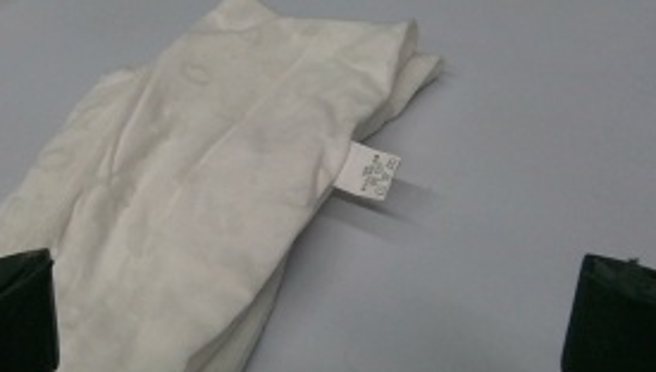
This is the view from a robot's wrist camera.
[request] Which object has the greater depth, the spot at pixel <44, 36> or the cloth located at <192, 237>?
[reply] the spot at pixel <44, 36>
[request] Estimate the distance from the camera to the spot at pixel <206, 253>. In centimetres, please.
[reply] 19.4 centimeters
[request] Checking: how far is the small care tag located at <373, 172> from my camera right now in centimetres?
[reply] 21.5 centimeters
[request] depth from camera for the spot at pixel <475, 230>
In centimetres, please.
[reply] 21.4 centimeters
[request] Check whether the distance from the camera to the spot at pixel <316, 208> exceeds 40 centimeters.
[reply] nope
[request] What depth would a depth sensor at the camera report for the spot at pixel <614, 225> in centimetres?
[reply] 21.1 centimeters
[request] How far is the spot at pixel <528, 354> from me, looking through this camera in centimetres?
[reply] 17.7 centimeters
[request] Could you estimate how far the spot at pixel <325, 163> is from the camera in centimetres?
[reply] 21.8 centimeters
